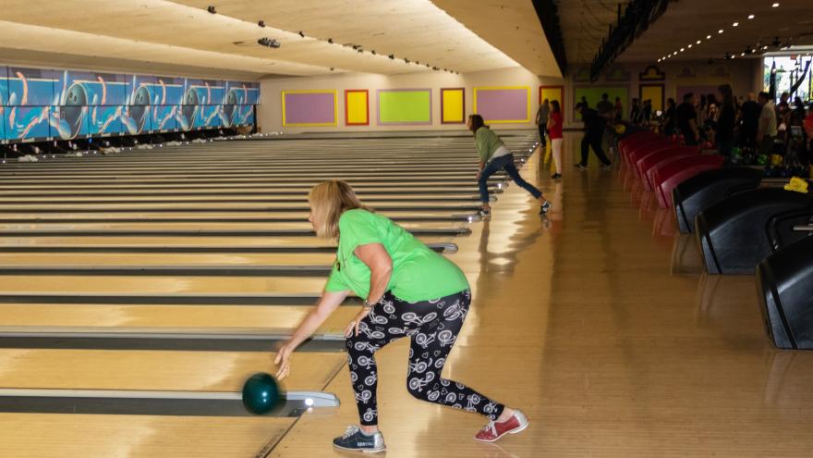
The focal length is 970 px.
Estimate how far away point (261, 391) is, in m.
3.535
